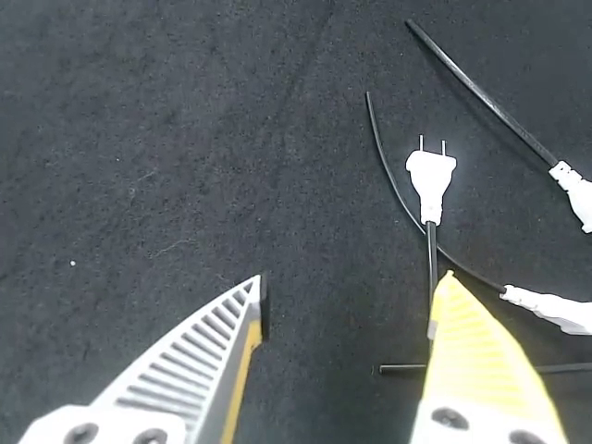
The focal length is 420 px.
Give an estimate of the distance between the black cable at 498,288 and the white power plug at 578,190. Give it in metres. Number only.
0.075
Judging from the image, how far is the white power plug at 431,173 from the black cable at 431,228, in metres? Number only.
0.029
